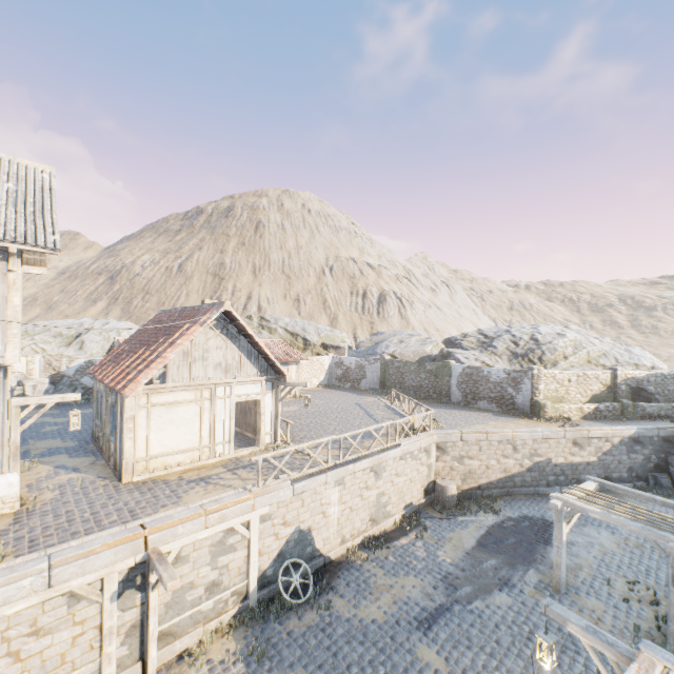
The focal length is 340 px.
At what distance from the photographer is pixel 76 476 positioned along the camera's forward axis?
1131 centimetres

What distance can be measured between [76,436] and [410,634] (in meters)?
15.9

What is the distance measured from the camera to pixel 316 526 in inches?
466

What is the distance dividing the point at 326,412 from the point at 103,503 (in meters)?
13.6

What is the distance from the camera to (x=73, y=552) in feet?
23.7

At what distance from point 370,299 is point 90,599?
190 feet

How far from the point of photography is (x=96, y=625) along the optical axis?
24.5 feet

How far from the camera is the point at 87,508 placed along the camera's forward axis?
930 centimetres

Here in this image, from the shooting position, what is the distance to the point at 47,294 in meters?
66.8

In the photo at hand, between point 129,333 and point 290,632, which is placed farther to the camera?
point 129,333

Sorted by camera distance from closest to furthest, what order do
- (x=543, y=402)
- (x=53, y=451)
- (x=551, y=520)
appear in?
(x=53, y=451) < (x=551, y=520) < (x=543, y=402)

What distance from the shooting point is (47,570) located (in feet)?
22.5

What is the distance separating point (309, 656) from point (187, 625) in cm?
326

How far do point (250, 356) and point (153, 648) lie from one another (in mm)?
8786

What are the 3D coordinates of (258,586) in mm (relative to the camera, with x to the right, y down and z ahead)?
(-2392, 7593, 10273)

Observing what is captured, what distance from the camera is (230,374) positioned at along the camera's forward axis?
520 inches

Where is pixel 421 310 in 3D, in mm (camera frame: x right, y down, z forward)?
(16367, -5185, 65062)

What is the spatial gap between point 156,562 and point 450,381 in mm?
22251

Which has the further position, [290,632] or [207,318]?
[207,318]

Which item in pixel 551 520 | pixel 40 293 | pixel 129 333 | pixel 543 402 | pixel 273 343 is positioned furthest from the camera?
pixel 40 293

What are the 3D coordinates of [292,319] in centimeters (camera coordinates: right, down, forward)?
(-512, -199, 3856)

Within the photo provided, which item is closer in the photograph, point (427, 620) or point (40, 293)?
point (427, 620)

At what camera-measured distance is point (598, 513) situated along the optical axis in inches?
396
